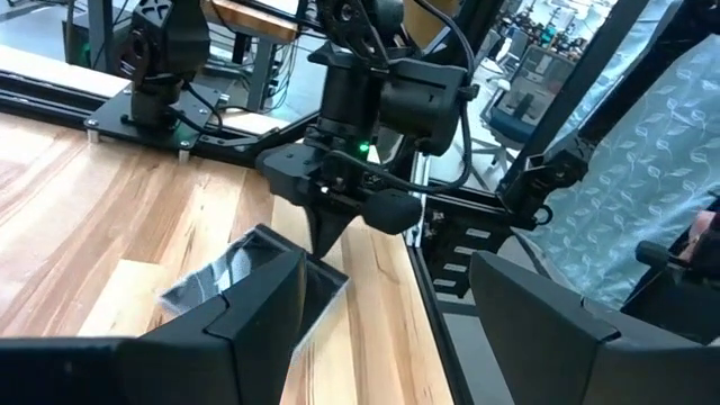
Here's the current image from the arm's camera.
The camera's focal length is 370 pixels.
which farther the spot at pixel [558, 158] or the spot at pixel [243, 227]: The spot at pixel [558, 158].
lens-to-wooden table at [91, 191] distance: 388mm.
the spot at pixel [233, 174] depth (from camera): 498mm.
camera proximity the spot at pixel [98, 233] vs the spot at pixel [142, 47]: The spot at pixel [98, 233].
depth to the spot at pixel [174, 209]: 408mm.
